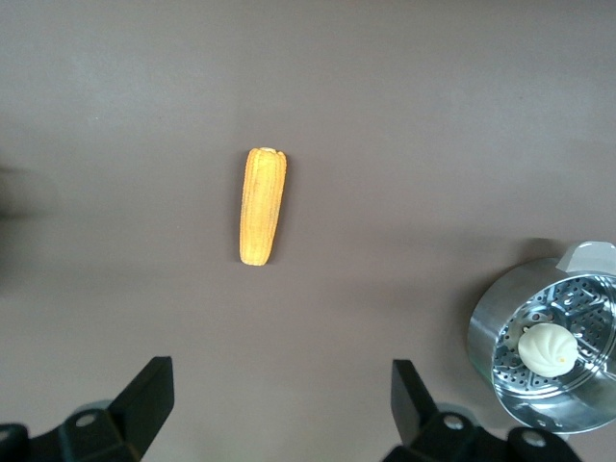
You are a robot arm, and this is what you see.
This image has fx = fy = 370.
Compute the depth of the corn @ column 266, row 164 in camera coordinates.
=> 0.461m
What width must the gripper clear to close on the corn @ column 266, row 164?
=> 0.048m
